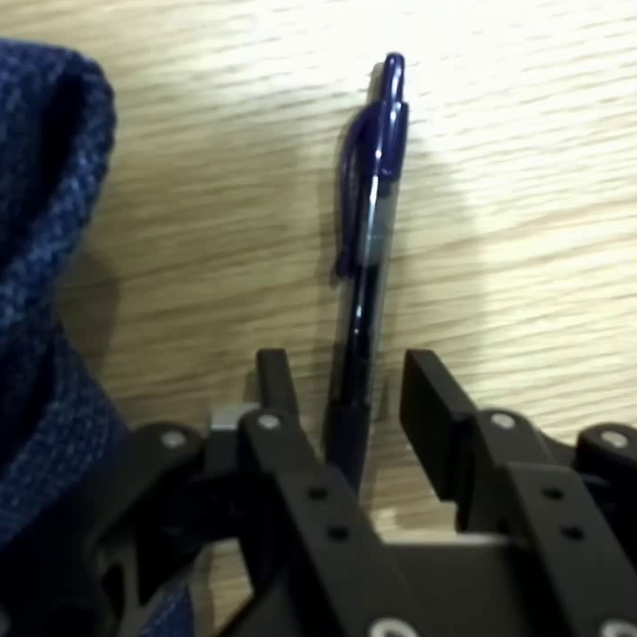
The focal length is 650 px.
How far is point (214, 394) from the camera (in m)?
0.178
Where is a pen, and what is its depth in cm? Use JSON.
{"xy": [368, 162], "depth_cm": 15.7}
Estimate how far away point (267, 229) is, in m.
0.168
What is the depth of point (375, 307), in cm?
16.6
